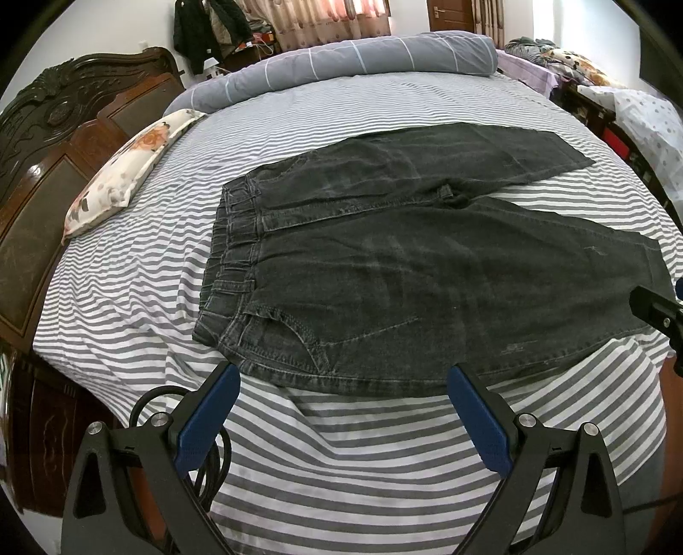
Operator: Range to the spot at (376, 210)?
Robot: About 32.3 centimetres from the camera.
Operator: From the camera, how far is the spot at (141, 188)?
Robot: I'd estimate 55.7 centimetres.
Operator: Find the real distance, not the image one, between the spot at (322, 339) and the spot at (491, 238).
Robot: That's roughly 22.8 centimetres.
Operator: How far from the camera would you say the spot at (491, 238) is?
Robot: 27.6 centimetres, roughly.
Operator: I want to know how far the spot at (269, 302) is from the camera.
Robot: Looks like 27.8 centimetres.
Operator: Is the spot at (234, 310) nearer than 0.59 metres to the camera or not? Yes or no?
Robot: yes
